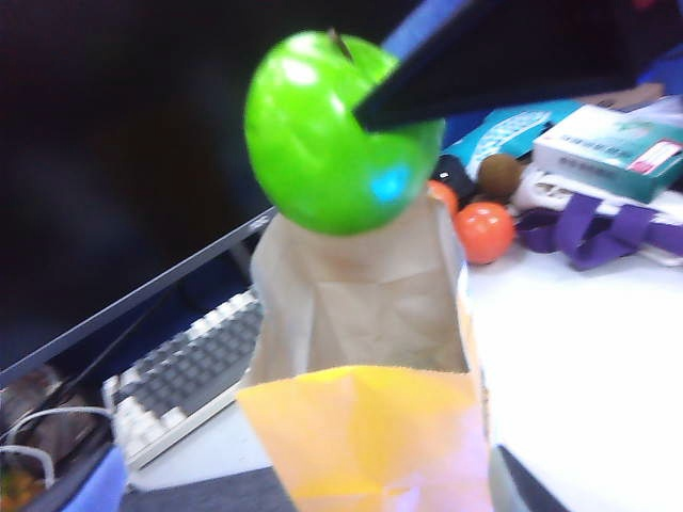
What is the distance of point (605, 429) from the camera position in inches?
16.15

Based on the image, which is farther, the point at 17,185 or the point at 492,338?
the point at 492,338

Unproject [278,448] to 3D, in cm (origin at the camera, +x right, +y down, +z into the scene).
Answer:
(-3.2, 8.4, 21.3)

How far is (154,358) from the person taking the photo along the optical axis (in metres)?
0.624

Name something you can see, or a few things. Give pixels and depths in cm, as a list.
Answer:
- yellow paper bag (363, 428): 20.3 cm
- green apple (324, 134): 16.6 cm

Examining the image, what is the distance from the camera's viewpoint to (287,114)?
0.168 meters

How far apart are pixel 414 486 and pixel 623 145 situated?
48.1cm

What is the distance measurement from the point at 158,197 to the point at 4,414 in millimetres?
289

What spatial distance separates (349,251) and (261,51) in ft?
0.910

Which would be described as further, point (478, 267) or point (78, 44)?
point (478, 267)

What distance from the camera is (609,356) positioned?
46.2 centimetres

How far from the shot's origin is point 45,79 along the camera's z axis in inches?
15.68

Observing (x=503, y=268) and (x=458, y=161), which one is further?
(x=458, y=161)

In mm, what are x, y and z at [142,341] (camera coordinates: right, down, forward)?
(-286, 116, 669)

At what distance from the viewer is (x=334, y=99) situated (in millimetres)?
165

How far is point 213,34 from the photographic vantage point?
0.452 m

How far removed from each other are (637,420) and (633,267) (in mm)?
195

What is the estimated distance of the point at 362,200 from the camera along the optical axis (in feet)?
0.578
